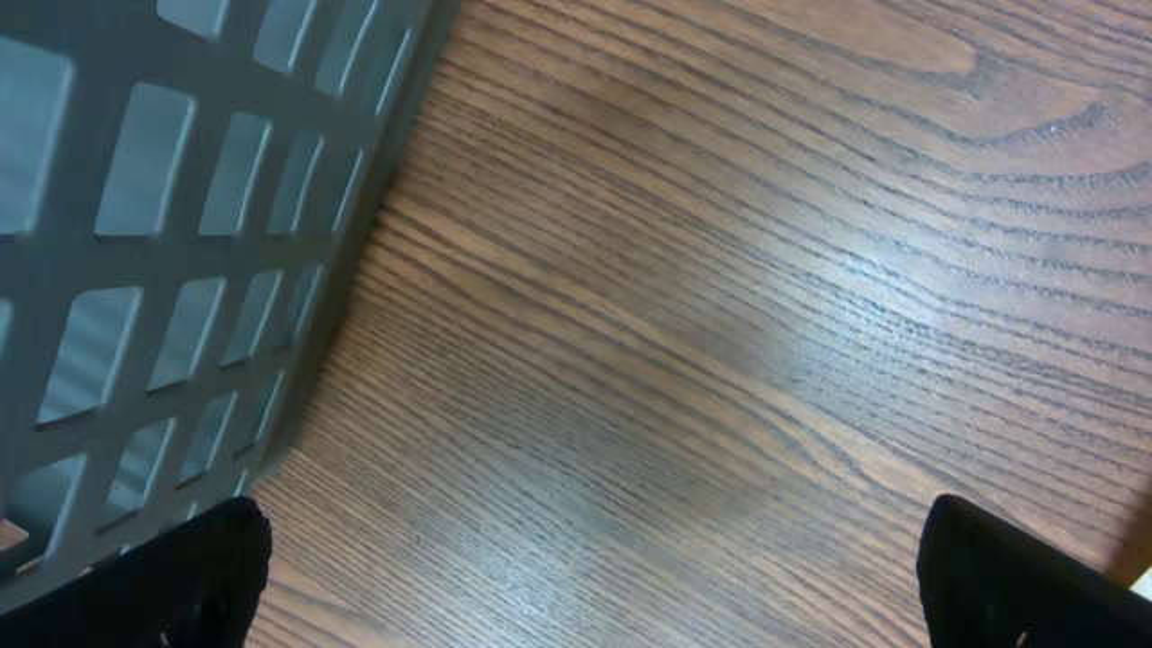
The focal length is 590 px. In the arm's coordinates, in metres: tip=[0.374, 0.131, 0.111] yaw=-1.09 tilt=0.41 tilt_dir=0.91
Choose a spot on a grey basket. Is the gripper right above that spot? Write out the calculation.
Grey basket: pixel (206, 116)
Spot straight below the gripper: (634, 391)
Gap right in the picture ≈ -0.084 m
Gap up in the picture ≈ 0.074 m
Picture right, in the arm's axes = (cos(yaw), sin(yaw)) = (cos(-1.09), sin(-1.09)) = (0.462, -0.887)
Picture up, in the arm's axes = (-sin(yaw), cos(yaw)) = (0.887, 0.462)
Move = gap right · picture right + gap up · picture up = -0.084 · (0.462, -0.887) + 0.074 · (0.887, 0.462) = (0.027, 0.109) m
New position = tip + move = (0.374, 0.131) + (0.027, 0.109) = (0.401, 0.240) m
Distance to move = √(0.027² + 0.109²) = 0.112 m
Lined up (within 0.02 m)? 0.112 ≥ 0.02, so no
